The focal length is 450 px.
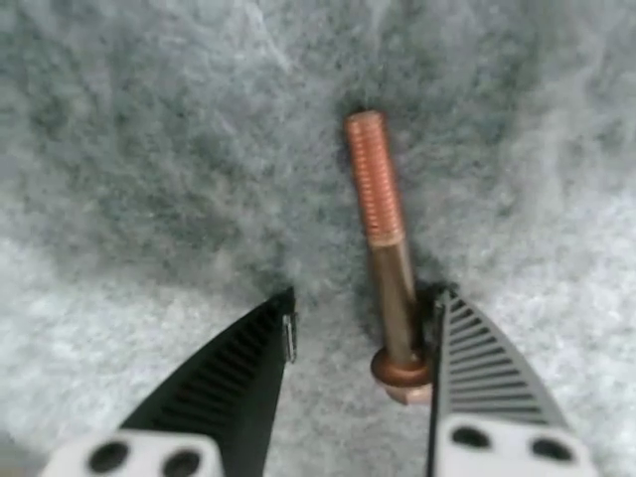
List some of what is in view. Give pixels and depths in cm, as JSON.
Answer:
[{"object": "copper bolt", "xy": [383, 248], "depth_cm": 10.4}]

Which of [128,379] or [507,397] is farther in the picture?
[128,379]

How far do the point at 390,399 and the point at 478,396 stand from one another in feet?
0.19

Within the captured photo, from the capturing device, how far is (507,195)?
0.344 feet

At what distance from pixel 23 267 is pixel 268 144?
7.0 cm

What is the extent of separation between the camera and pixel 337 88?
3.73 inches

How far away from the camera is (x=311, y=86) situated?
95mm

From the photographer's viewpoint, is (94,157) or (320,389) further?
(320,389)

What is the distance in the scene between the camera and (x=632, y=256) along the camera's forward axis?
0.366 feet

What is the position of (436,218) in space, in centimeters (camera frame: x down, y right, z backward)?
(-0.5, 2.9, -10.7)

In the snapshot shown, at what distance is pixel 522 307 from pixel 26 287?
0.422 ft

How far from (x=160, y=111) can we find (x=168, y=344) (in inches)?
2.46

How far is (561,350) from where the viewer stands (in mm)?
124

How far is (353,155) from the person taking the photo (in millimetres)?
97

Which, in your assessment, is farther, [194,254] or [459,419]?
[194,254]

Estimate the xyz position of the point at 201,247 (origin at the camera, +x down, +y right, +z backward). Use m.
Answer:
(0.002, -0.029, -0.111)

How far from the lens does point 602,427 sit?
13.6 centimetres

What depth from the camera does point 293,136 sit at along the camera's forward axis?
99 millimetres
